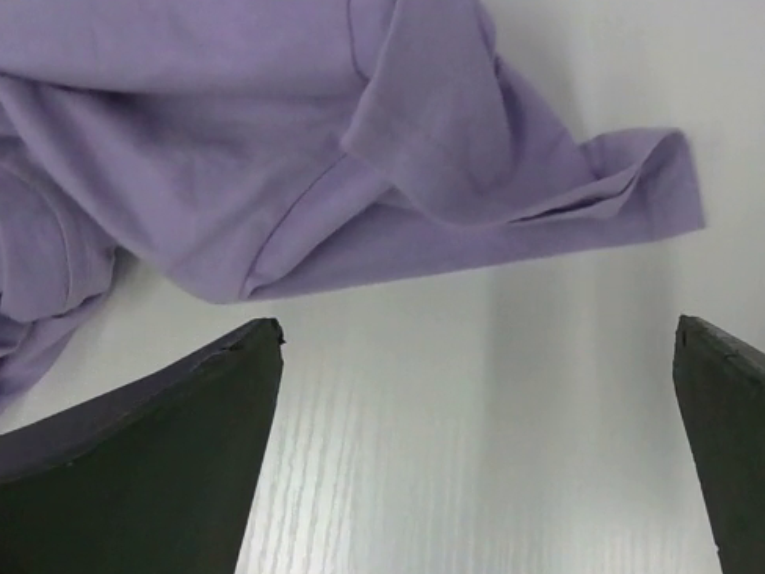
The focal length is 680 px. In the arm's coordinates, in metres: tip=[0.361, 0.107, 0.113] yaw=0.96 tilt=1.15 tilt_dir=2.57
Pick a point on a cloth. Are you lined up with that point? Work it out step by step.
Cloth: at (242, 110)
Spot straight below the gripper: (503, 376)
Gap right in the picture ≈ -0.097 m
Gap up in the picture ≈ 0.096 m
Picture right, in the arm's axes = (cos(yaw), sin(yaw)) = (cos(0.96), sin(0.96)) = (0.574, 0.819)
Picture up, in the arm's axes = (-sin(yaw), cos(yaw)) = (-0.819, 0.574)
Move = gap right × picture right + gap up × picture up = -0.097 × (0.574, 0.819) + 0.096 × (-0.819, 0.574) = (-0.134, -0.024) m
Goal = tip + move = (0.361, 0.107) + (-0.134, -0.024) = (0.227, 0.083) m
Length of the move = √((-0.134)² + (-0.024)²) = 0.136 m
Lined up (within 0.02 m)? 0.136 ≥ 0.02, so no
